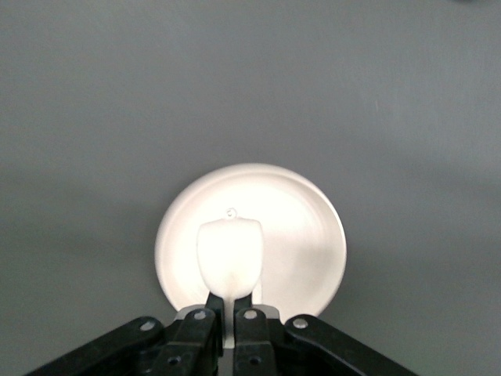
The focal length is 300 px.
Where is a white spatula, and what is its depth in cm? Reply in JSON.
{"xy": [228, 255], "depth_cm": 13.9}
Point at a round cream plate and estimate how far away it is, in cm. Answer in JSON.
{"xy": [305, 235], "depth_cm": 33.5}
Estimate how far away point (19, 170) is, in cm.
30.1
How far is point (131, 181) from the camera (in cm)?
31.3
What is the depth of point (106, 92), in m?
0.291
